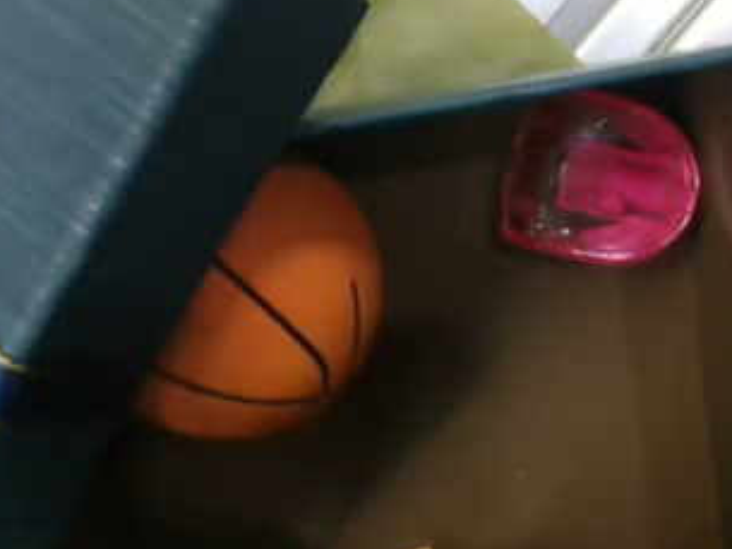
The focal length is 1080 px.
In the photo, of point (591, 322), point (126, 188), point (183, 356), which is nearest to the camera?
point (126, 188)

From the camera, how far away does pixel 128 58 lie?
0.15 m

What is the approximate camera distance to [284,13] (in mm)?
152

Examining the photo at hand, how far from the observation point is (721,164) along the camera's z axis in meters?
0.22

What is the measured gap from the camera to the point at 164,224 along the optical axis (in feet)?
0.52

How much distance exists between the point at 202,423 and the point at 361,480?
4.1 cm

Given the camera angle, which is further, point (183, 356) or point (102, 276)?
point (183, 356)

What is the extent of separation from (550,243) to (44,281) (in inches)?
4.26

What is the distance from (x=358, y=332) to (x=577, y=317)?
4.5 cm

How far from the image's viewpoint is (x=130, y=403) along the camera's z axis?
6.97 inches

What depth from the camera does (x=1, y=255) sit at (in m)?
0.15

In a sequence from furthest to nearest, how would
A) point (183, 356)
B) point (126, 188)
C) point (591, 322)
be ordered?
point (591, 322)
point (183, 356)
point (126, 188)

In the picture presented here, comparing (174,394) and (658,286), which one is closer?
(174,394)

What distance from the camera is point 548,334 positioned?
215 millimetres

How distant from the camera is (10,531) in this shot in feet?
0.56

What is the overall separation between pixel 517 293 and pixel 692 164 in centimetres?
4.4

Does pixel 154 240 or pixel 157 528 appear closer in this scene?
pixel 154 240

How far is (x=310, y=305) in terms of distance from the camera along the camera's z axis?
0.638ft

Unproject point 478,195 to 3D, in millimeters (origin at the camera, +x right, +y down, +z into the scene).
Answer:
(24, -17, 229)

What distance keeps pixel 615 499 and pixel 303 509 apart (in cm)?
6.4

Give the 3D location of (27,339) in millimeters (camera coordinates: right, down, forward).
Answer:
(-46, 9, 153)

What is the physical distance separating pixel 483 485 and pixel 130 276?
0.09 m

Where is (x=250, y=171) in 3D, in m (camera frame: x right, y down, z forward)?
(-0.017, -0.016, 0.165)
